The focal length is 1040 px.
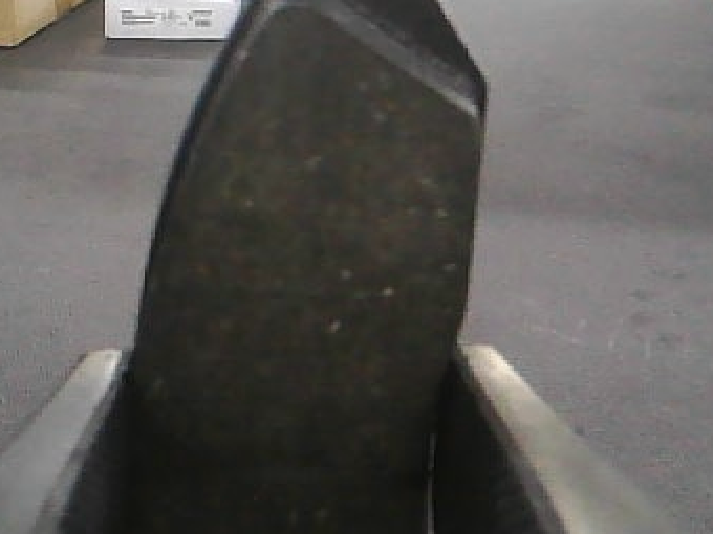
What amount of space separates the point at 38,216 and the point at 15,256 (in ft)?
0.190

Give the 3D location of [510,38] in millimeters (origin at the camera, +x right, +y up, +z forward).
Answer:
(167, 248, 1122)

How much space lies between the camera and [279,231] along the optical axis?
11.4 cm

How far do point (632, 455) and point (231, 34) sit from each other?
18.20 inches

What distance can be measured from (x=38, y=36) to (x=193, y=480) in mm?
1045

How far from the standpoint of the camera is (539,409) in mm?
105

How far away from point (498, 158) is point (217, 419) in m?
0.740

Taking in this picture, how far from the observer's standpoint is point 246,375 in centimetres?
11.7

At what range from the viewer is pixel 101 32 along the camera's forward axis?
42.97 inches

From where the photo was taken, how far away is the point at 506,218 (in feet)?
2.466

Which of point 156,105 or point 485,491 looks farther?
point 156,105

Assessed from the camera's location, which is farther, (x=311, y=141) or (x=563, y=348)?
(x=563, y=348)

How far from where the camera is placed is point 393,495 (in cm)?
13.8

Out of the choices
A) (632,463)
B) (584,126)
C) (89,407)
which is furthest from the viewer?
(584,126)

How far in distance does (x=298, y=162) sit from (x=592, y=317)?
55.3cm

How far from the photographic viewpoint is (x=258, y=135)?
0.365ft

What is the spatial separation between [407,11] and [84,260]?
589 mm

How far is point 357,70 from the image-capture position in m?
0.110

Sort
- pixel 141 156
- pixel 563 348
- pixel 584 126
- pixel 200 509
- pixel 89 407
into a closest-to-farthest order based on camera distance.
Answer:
pixel 89 407
pixel 200 509
pixel 563 348
pixel 141 156
pixel 584 126

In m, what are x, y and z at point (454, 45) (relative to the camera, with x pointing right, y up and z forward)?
(0.011, 0.026, 0.119)

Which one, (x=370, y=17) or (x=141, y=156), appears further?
(x=141, y=156)

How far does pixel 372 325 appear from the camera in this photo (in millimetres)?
117

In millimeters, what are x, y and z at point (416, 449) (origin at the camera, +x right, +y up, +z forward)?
(7, -22, 128)
